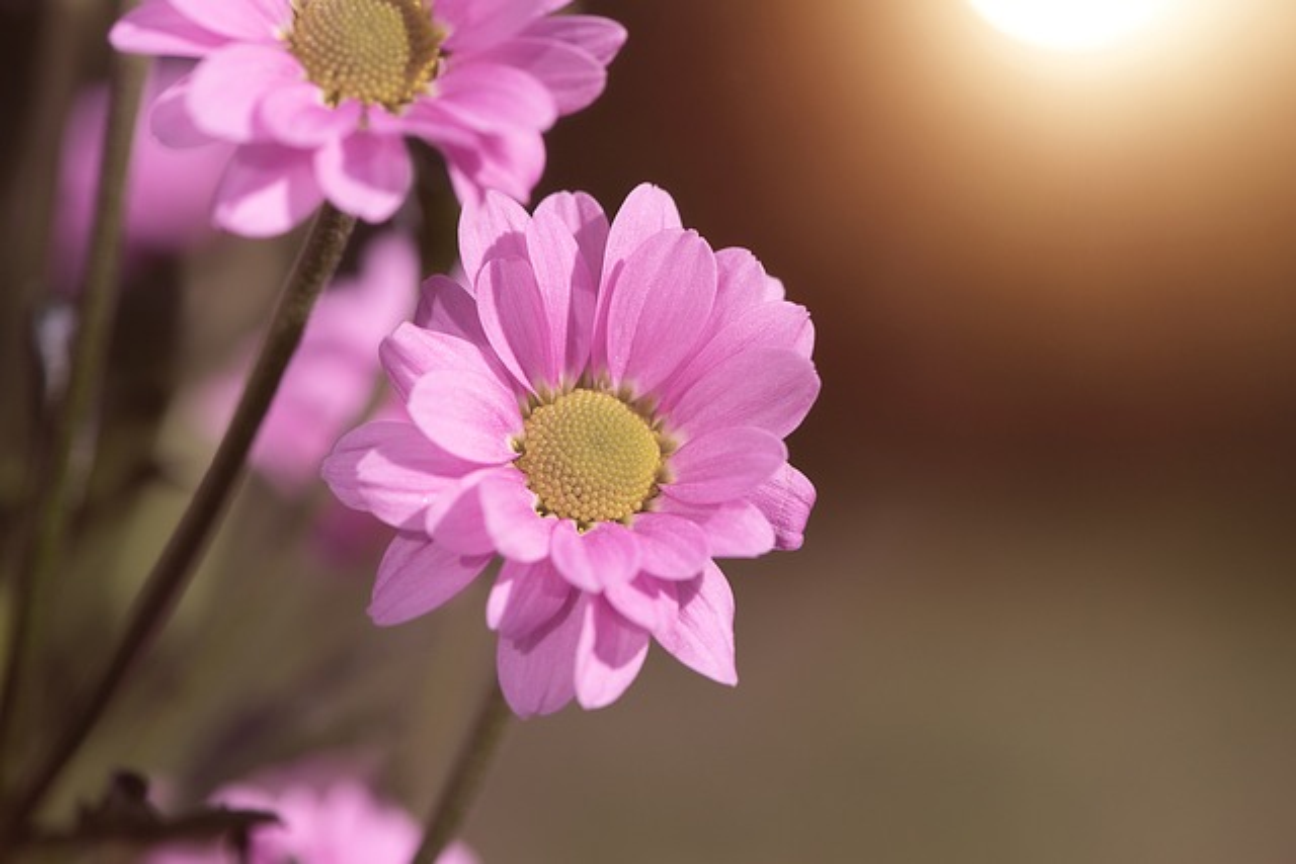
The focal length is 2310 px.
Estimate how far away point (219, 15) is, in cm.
22.1
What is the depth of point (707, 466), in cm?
22.2
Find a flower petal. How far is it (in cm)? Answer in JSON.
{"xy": [582, 268], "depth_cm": 23.0}
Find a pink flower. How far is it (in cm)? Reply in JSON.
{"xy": [588, 442], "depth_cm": 22.6}
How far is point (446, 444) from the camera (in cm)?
21.4
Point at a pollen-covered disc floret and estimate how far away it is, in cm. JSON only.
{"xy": [590, 458], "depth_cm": 22.6}
